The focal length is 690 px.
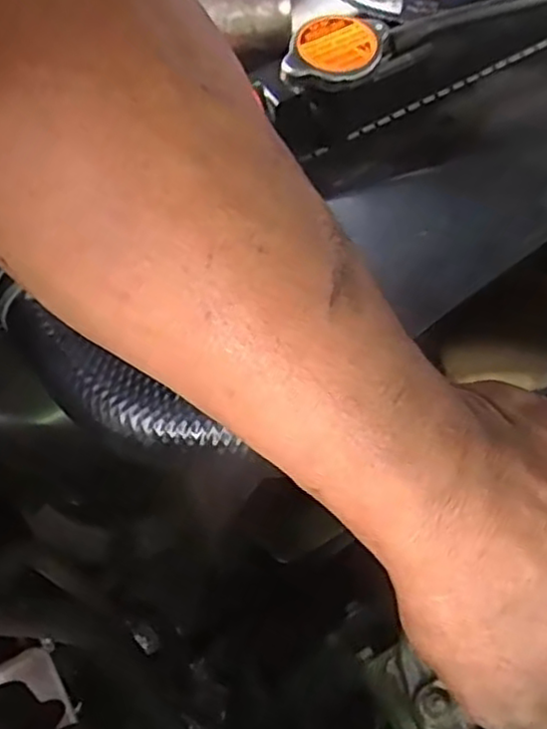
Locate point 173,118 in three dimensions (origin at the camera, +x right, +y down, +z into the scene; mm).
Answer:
(-26, -63, 177)

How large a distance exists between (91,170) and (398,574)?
0.145 m

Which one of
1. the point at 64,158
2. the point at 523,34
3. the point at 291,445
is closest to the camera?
the point at 64,158

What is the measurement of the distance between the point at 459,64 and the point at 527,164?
91 mm

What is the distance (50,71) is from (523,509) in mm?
174

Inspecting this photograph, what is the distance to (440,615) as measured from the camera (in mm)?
205

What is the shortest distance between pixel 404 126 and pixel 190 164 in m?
0.266

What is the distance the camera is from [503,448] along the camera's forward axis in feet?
0.695

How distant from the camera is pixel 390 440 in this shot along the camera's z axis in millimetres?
191

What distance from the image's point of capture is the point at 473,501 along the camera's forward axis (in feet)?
0.646

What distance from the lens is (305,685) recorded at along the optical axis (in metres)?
0.487

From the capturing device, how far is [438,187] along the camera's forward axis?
363mm

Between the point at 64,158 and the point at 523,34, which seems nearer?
the point at 64,158

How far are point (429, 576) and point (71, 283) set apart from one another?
0.134 meters

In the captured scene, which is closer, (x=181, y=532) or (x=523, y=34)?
(x=523, y=34)

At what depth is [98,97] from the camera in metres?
0.169

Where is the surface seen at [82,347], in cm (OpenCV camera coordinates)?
(-8.2, -0.7, 28.9)

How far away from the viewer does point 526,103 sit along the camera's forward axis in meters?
0.399

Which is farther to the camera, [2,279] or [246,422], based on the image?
[2,279]

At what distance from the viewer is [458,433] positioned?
203 millimetres

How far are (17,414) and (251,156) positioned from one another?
214 millimetres

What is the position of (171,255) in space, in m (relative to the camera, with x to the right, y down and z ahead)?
(-0.027, -0.029, 0.182)

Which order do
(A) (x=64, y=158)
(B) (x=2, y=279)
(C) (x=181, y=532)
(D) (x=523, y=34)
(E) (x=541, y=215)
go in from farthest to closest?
(C) (x=181, y=532) > (D) (x=523, y=34) > (E) (x=541, y=215) > (B) (x=2, y=279) > (A) (x=64, y=158)
